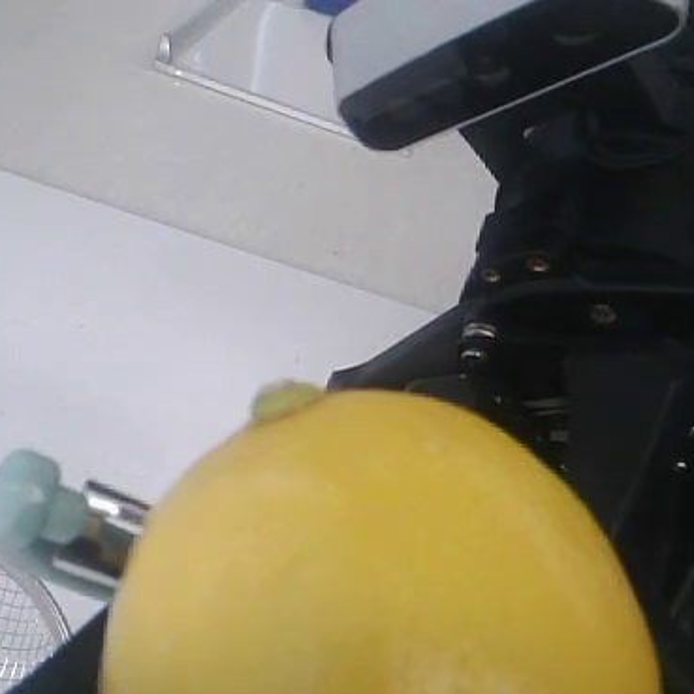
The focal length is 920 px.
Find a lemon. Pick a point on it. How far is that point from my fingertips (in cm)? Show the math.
Where the fingertips would meet: at (378, 656), depth ≈ 12.0 cm
Lemon: at (380, 649), depth ≈ 7.6 cm
Ahead = object depth - fingertip depth = 7.6 - 12.0 = -4.4 cm
Right of the fingertips ≈ 0.0 cm
Down from the fingertips ≈ -1.2 cm
Total distance = sqrt(ahead^2 + right^2 + down^2) = sqrt((-4.4)^2 + 0.0^2 + (-1.2)^2) = 4.6 cm
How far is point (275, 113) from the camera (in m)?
1.034
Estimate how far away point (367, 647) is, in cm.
7.6
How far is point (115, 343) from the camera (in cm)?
61.8
